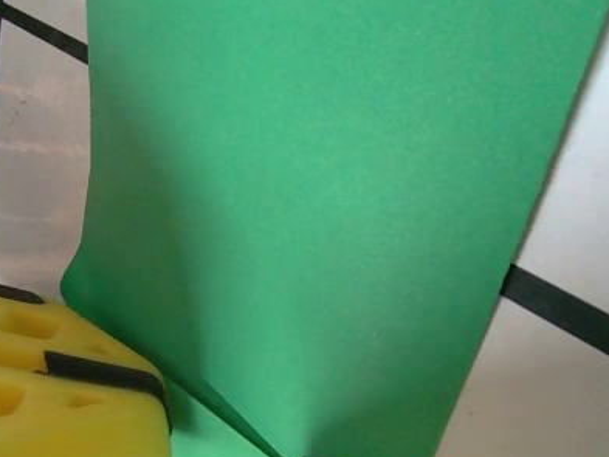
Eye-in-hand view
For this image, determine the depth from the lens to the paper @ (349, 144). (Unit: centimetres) 8.6 cm from the camera.
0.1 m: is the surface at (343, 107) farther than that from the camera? no
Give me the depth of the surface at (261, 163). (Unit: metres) Approximately 0.098 m.
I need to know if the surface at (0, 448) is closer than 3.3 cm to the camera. no
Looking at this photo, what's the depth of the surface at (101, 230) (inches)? Close to 5.2 in.
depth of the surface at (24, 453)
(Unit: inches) Somewhere near 3.2 in.
